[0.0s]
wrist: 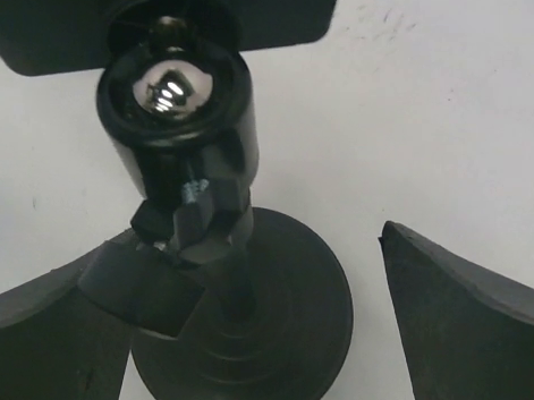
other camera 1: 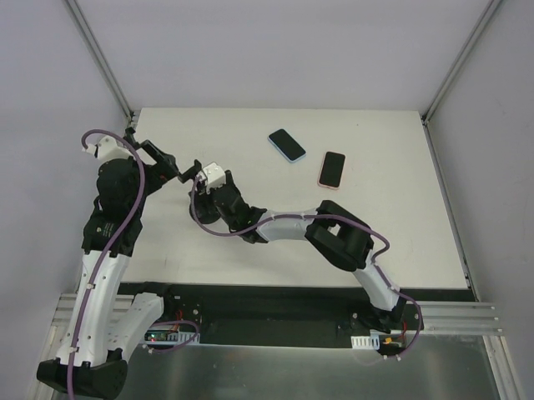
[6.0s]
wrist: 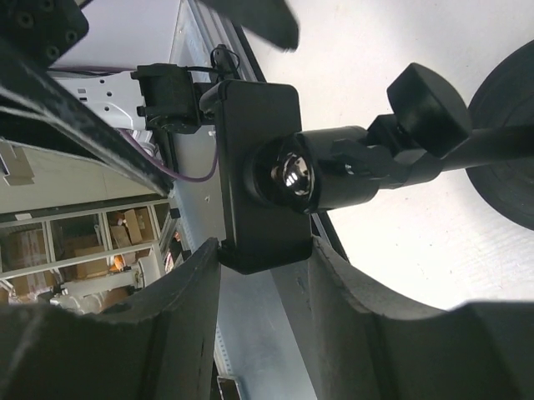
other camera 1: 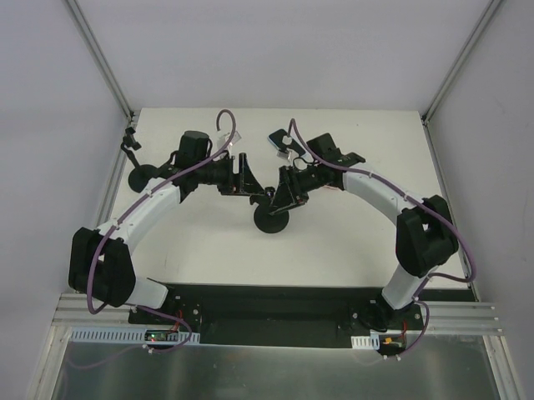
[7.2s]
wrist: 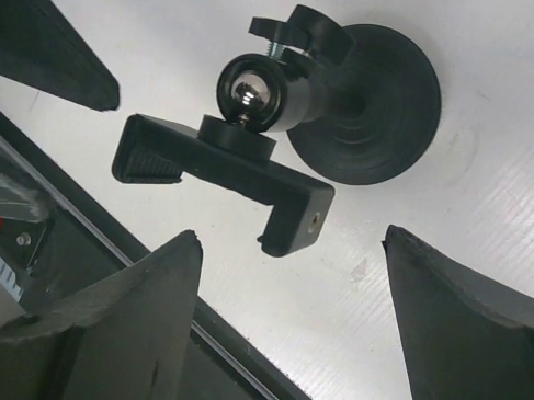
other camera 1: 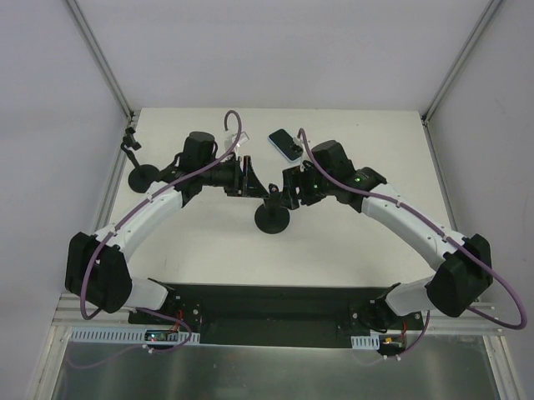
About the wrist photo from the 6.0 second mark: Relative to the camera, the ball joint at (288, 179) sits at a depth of 4.3 inches.
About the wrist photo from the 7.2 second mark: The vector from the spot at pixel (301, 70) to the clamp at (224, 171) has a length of 2.1 inches.
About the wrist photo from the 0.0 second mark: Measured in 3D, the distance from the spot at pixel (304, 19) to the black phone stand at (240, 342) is 6.2 inches.
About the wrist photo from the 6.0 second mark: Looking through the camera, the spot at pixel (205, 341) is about 3.8 inches away.
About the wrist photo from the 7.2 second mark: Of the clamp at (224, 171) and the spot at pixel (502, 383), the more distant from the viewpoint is the clamp at (224, 171).
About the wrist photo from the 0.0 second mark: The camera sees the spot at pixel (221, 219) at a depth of 3.2 inches.
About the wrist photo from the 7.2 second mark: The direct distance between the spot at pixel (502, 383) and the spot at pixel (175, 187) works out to 13.5 inches.
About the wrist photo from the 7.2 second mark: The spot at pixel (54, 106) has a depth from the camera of 16.9 inches.
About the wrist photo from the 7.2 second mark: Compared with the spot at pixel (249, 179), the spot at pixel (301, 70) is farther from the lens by 1.1 inches.
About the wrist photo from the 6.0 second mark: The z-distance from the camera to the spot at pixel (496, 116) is 7.9 inches.
